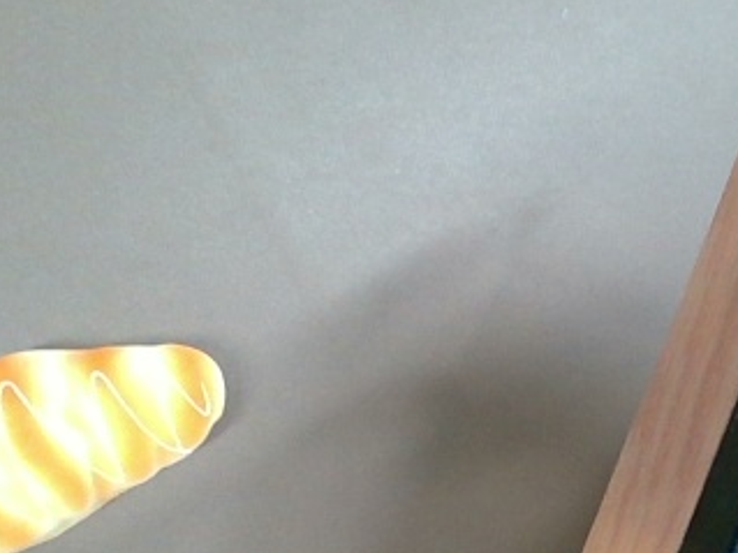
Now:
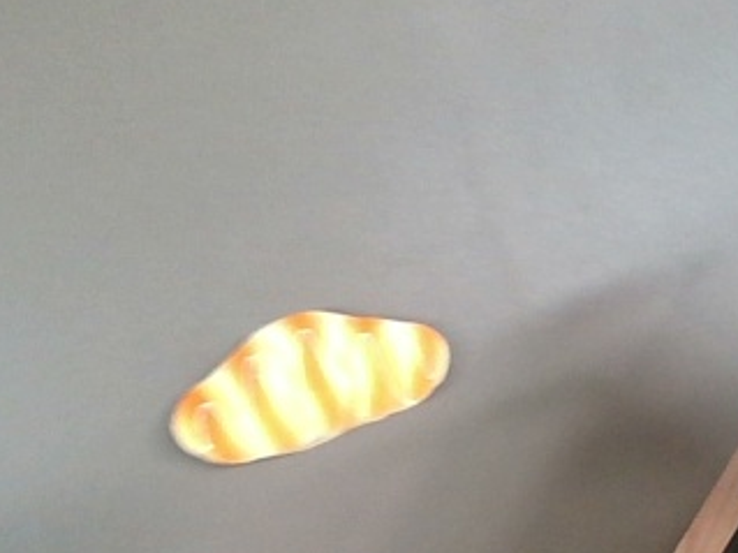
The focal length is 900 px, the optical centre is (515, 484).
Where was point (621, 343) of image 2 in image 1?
[449, 325]
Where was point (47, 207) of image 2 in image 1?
out of view
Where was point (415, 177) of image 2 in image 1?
[132, 147]
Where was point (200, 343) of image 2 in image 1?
out of view
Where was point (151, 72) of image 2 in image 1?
out of view
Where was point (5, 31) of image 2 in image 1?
out of view
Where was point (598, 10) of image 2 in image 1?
out of view
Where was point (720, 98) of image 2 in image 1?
out of view
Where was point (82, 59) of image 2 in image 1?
out of view
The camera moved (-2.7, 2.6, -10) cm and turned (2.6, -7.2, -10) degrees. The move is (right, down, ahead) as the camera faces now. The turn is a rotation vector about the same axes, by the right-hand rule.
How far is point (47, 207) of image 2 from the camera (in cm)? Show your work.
Same point in image 1: out of view, so can't triangulate
Estimated depth ≈ 41.4 cm
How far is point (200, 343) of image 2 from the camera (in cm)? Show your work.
Same point in image 1: out of view, so can't triangulate
Estimated depth ≈ 43.8 cm
